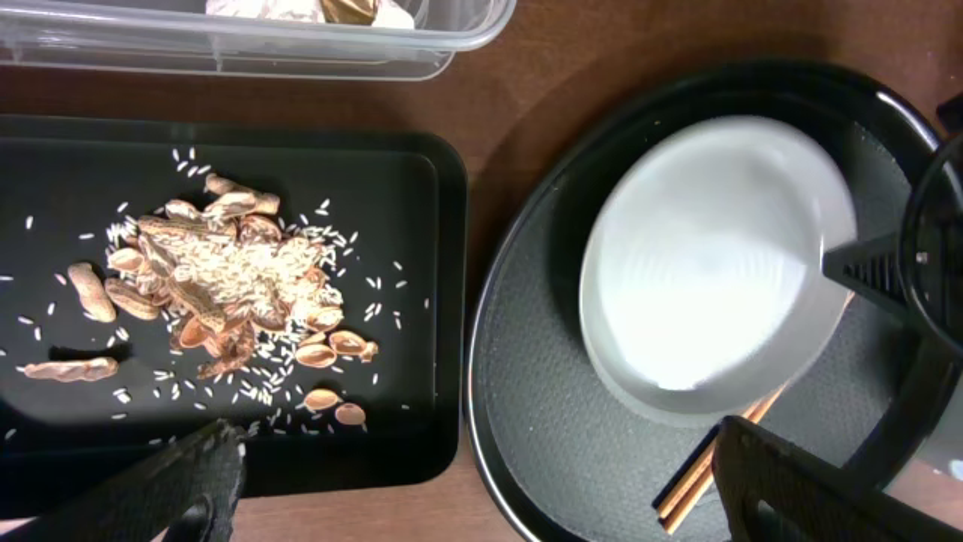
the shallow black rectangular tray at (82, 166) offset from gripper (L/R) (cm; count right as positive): -19.1
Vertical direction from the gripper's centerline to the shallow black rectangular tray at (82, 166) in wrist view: up
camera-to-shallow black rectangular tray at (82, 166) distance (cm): 23.0
